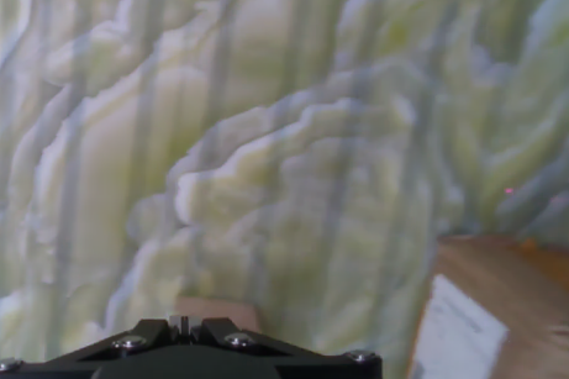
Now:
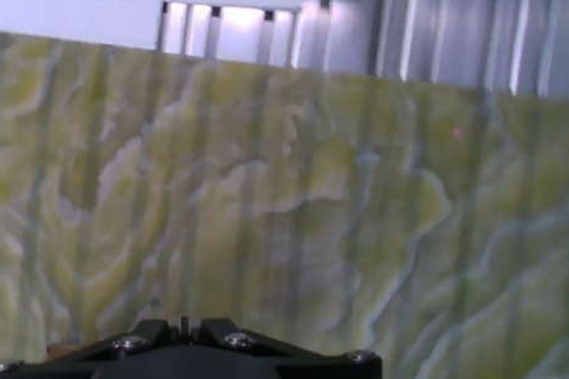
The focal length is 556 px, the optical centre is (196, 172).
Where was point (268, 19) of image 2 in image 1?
out of view
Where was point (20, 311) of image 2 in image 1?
[401, 195]
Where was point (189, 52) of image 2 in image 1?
out of view
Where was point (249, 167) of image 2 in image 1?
out of view
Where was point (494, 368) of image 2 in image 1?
out of view
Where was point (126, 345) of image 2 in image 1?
on the gripper
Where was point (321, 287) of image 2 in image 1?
out of view
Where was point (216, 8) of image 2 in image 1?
out of view
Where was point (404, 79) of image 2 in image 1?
out of view
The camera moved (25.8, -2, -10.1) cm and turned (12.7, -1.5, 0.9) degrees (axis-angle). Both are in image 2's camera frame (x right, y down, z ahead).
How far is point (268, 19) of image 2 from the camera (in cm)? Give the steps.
In image 1: out of view, so can't triangulate
Estimated depth ≈ 40.8 cm
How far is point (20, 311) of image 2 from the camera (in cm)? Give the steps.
In image 1: (401, 195)
Lens distortion: small
With the camera's turn undone = (401, 195) rotated by (-12.7, 1.5, -0.9) degrees = (426, 319)
Shift in x = 426 - 20 = 406 px
Pixels from centre = 426 - 196 = 230 px
Depth = (focal length · move right - pixels from centre · move ahead) / shift = (556 · 25.8 - 230 · (-10.1)) / 406 = (14344.8 - (-2323)) / 406 = 16667.8 / 406 = 41.1 cm
